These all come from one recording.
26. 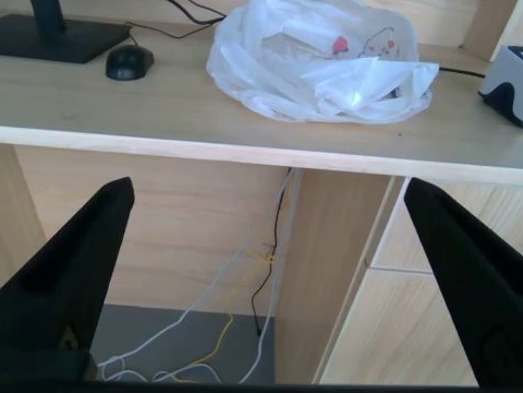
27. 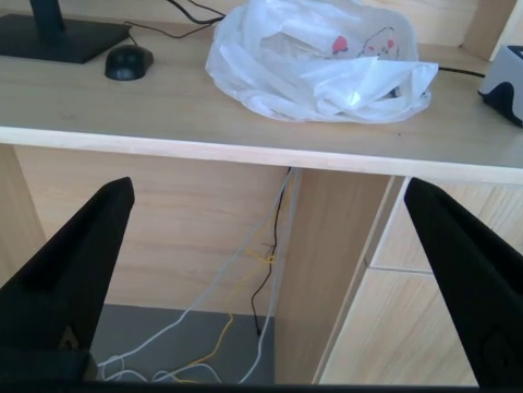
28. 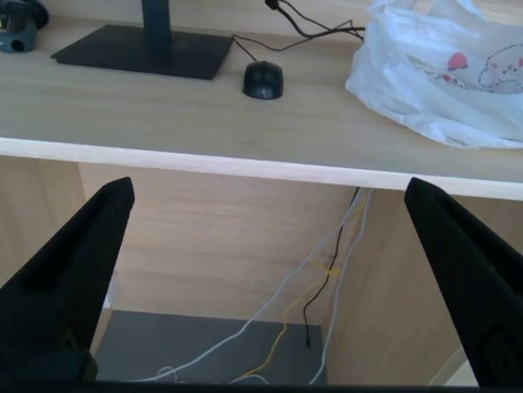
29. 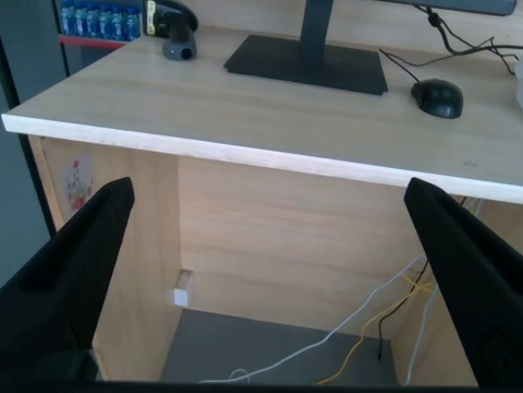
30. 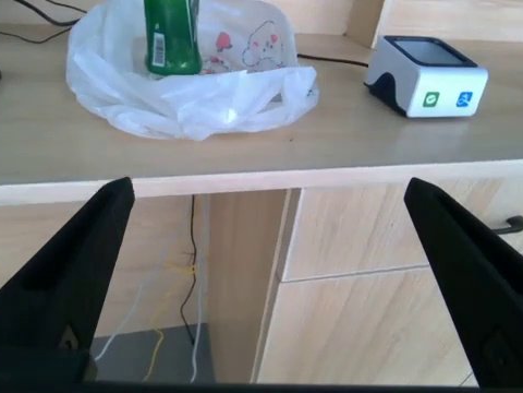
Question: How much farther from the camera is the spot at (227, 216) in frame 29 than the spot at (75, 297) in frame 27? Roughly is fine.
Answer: 94 centimeters

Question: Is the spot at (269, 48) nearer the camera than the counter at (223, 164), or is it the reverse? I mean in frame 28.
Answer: The counter at (223, 164)

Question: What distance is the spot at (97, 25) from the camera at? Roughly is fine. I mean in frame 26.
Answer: 63 centimeters

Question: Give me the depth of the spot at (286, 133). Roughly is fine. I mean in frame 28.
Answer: 38 centimeters

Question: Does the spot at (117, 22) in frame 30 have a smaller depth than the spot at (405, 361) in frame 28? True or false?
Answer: True

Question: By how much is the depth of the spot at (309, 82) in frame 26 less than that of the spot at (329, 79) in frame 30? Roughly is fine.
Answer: 21 centimeters

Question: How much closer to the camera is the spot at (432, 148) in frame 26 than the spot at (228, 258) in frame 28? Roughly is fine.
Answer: 72 centimeters

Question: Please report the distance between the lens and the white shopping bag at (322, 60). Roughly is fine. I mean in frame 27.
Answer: 31 centimeters

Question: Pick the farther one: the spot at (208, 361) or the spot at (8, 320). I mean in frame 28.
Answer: The spot at (208, 361)

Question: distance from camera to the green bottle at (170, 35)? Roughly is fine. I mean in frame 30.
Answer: 40 centimeters

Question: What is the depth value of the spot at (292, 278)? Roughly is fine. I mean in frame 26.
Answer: 91 centimeters

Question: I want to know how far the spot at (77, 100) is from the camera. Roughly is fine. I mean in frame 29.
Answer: 38 centimeters

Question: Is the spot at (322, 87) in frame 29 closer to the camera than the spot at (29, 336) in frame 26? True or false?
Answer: False

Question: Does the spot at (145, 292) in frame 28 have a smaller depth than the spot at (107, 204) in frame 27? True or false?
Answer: False

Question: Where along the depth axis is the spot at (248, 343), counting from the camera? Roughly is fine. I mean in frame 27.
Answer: 119 centimeters

